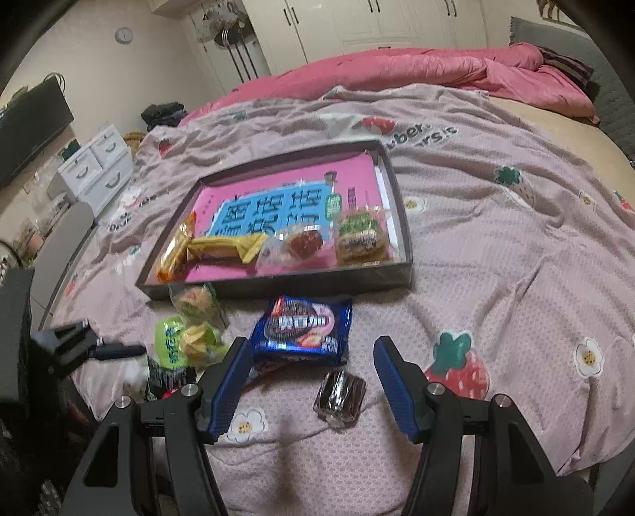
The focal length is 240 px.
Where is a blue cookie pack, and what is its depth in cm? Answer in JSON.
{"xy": [296, 328], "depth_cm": 16.6}
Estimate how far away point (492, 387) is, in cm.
10.7
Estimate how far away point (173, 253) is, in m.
0.25
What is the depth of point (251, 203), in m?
0.32
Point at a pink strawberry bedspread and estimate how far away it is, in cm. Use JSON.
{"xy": [353, 70], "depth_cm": 52.8}
